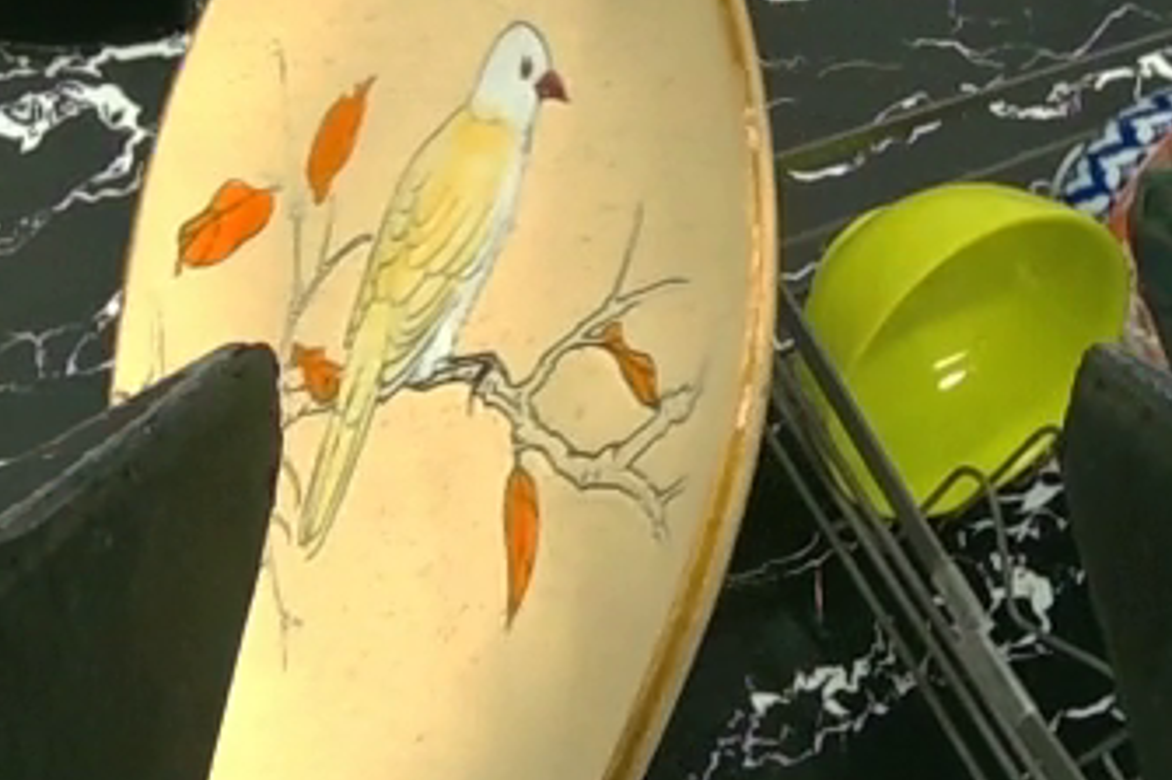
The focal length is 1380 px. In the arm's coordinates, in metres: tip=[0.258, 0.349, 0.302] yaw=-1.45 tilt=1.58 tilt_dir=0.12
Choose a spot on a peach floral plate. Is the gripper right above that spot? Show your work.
Peach floral plate: pixel (463, 162)
Going straight down, the gripper lands at: (624, 465)
Error right in the image ≈ -0.022 m
Error up in the image ≈ 0.065 m
Image right, in the arm's axes = (cos(yaw), sin(yaw)) = (cos(-1.45), sin(-1.45)) = (0.121, -0.993)
Image up, in the arm's axes = (-sin(yaw), cos(yaw)) = (0.993, 0.121)
Move = error right · image right + error up · image up = -0.022 · (0.121, -0.993) + 0.065 · (0.993, 0.121) = (0.062, 0.030) m
Goal = tip + move = (0.258, 0.349) + (0.062, 0.030) = (0.320, 0.379) m
Length of the move = √(0.062² + 0.030²) = 0.069 m
Lined up (within 0.02 m)? 0.069 ≥ 0.02, so no
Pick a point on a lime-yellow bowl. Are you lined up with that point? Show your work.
Lime-yellow bowl: pixel (960, 302)
Going straight down, the gripper lands at: (624, 465)
Error right in the image ≈ 0.141 m
Error up in the image ≈ 0.176 m
Image right, in the arm's axes = (cos(yaw), sin(yaw)) = (cos(-1.45), sin(-1.45)) = (0.121, -0.993)
Image up, in the arm's axes = (-sin(yaw), cos(yaw)) = (0.993, 0.121)
Move = error right · image right + error up · image up = 0.141 · (0.121, -0.993) + 0.176 · (0.993, 0.121) = (0.192, -0.119) m
Goal = tip + move = (0.258, 0.349) + (0.192, -0.119) = (0.450, 0.230) m
Length of the move = √(0.192² + (-0.119)²) = 0.226 m
Lined up (within 0.02 m)? 0.226 ≥ 0.02, so no
